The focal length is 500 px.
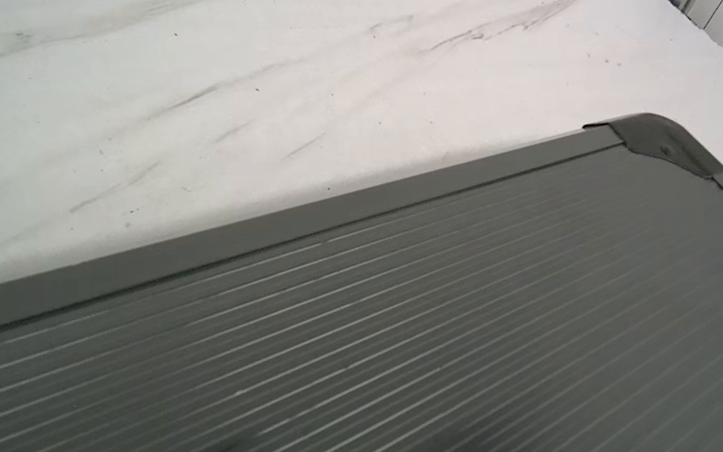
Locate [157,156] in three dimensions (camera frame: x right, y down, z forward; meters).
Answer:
(-0.105, -0.035, 0.281)

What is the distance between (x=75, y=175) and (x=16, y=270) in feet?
0.171

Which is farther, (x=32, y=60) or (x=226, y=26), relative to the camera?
(x=226, y=26)

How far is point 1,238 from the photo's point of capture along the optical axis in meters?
0.242

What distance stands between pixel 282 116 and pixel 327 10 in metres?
0.127

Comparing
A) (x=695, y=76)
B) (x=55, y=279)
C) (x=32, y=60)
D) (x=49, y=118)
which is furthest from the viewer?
(x=695, y=76)

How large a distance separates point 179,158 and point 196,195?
27mm

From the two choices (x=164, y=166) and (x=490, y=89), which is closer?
(x=164, y=166)

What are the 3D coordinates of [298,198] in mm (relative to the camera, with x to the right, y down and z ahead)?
(-31, -14, 275)

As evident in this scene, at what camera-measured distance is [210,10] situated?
36.9cm

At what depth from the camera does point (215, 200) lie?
0.268 m

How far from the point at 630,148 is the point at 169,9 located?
341 millimetres

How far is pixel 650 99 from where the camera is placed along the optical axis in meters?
0.390

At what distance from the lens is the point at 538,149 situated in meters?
0.320

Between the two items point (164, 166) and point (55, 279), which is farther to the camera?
point (164, 166)

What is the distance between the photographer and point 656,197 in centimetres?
31.2

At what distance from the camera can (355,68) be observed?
0.354m

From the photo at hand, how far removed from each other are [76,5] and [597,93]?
14.97 inches

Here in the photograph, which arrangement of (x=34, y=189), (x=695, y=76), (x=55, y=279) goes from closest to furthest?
1. (x=55, y=279)
2. (x=34, y=189)
3. (x=695, y=76)

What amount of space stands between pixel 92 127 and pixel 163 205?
0.214 ft

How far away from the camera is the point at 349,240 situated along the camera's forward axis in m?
0.256

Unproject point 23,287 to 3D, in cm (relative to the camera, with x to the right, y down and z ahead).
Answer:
(-13.3, 2.2, 22.4)

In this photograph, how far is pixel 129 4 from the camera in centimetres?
35.8
